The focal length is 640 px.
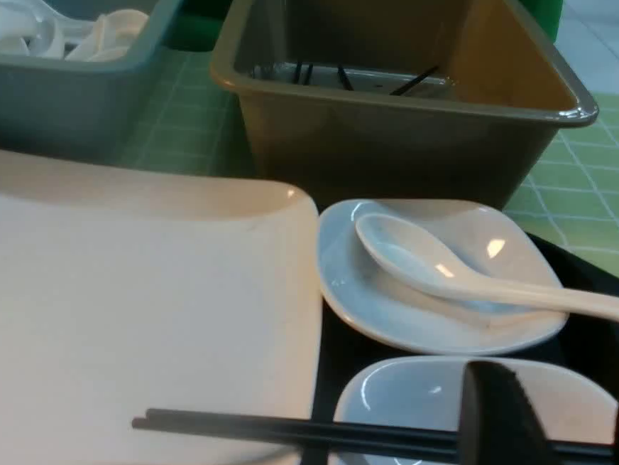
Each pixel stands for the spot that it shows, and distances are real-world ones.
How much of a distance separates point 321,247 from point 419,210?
0.074 meters

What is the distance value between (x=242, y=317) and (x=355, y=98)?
133 millimetres

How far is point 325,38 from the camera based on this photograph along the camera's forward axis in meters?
0.611

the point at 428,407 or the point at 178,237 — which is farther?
the point at 178,237

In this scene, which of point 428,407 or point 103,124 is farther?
point 103,124

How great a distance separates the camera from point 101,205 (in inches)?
15.68

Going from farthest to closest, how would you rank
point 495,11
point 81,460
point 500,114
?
point 495,11, point 500,114, point 81,460

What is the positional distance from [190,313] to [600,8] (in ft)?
2.757

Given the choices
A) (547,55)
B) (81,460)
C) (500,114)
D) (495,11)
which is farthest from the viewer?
(495,11)

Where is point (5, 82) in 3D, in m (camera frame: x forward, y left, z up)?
(0.372, 0.171, 0.085)

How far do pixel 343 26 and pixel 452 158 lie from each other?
27.6cm

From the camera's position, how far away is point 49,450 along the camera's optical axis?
0.266 metres

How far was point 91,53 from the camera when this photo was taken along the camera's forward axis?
520 mm

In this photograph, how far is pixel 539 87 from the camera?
431mm

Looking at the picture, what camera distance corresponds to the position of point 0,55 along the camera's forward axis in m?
0.368

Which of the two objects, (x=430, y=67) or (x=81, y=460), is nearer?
(x=81, y=460)

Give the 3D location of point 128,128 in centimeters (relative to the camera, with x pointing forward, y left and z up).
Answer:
(48.5, 13.4, 7.7)

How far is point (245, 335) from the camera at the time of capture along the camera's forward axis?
32.6 cm

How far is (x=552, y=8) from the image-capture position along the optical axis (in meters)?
0.616

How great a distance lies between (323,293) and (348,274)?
3.0 centimetres

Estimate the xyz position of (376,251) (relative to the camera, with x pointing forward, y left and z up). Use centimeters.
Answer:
(35.5, -3.7, -1.0)

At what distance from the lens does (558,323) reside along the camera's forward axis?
0.314 metres

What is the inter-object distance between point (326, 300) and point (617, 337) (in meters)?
0.143
